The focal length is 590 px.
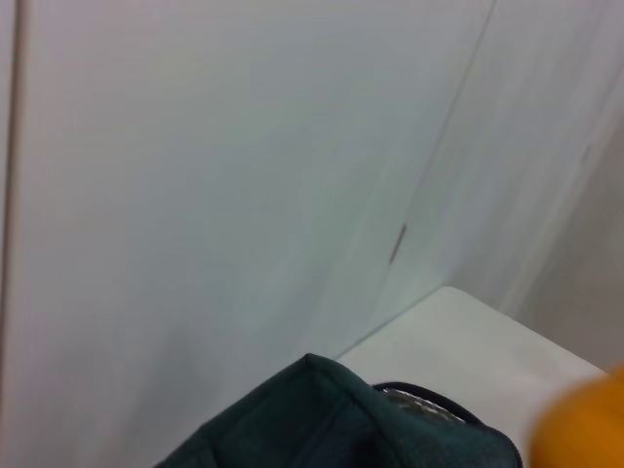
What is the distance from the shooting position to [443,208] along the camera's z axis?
2.029 ft

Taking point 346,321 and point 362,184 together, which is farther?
point 346,321

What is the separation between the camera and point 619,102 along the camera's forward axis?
1203mm

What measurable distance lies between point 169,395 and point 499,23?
376mm

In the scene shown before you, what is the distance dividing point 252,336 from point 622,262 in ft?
4.47

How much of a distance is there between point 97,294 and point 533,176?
77.2 centimetres

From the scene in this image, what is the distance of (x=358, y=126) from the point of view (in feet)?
1.26

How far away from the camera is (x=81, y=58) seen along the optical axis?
8.12 inches

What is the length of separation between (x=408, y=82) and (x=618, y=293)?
135.9 centimetres

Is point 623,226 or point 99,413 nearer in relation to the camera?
point 99,413

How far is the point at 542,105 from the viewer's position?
2.358ft

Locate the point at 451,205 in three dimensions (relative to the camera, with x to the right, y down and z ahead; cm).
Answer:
(15.6, -3.4, 63.8)

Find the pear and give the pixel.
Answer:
(585, 429)

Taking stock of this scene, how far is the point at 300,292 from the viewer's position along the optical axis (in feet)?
1.47

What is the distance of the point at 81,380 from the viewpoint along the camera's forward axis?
29.4 cm

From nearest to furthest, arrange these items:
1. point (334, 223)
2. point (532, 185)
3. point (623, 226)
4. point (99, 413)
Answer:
1. point (99, 413)
2. point (334, 223)
3. point (532, 185)
4. point (623, 226)

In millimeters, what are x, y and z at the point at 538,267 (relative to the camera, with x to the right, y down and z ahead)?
(601, 79, 1545)

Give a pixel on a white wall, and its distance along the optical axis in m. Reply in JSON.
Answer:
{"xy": [245, 146], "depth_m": 0.301}

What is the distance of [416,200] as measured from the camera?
1.783ft
